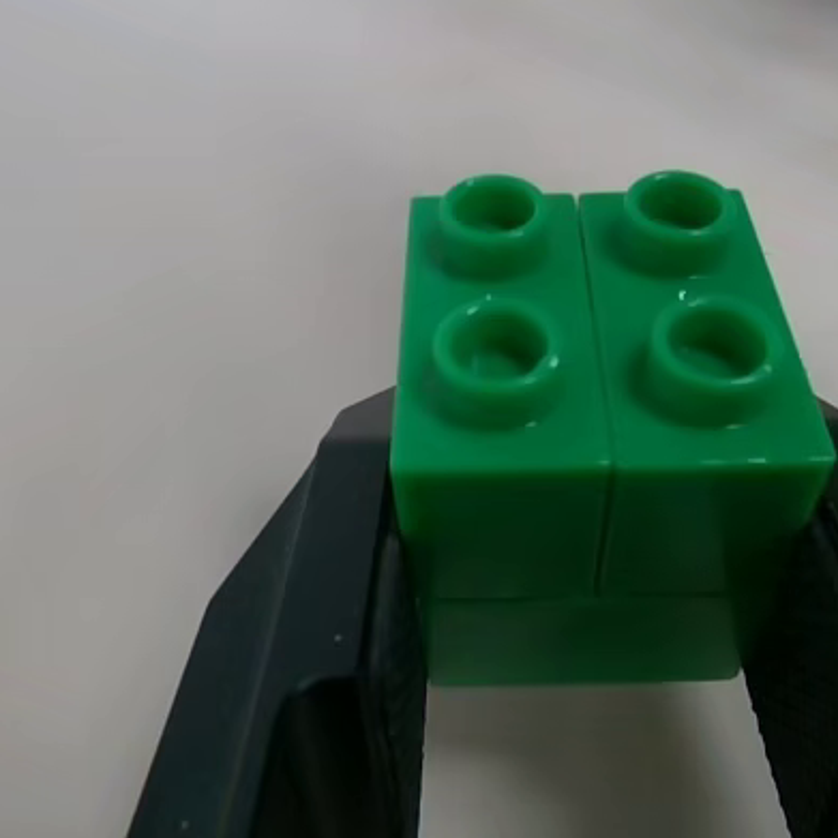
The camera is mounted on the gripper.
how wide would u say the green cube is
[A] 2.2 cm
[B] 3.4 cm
[B] 3.4 cm
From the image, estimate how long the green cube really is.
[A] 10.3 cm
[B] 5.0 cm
[B] 5.0 cm
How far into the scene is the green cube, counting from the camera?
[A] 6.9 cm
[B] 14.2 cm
[A] 6.9 cm
